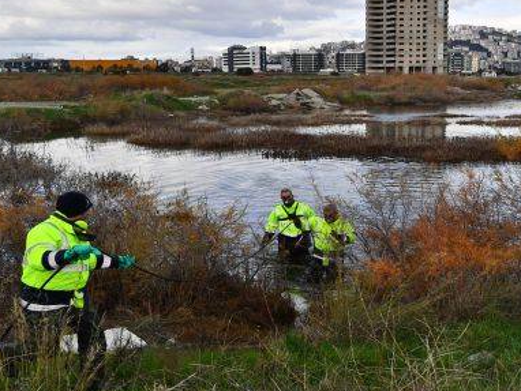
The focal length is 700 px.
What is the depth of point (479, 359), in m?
6.086
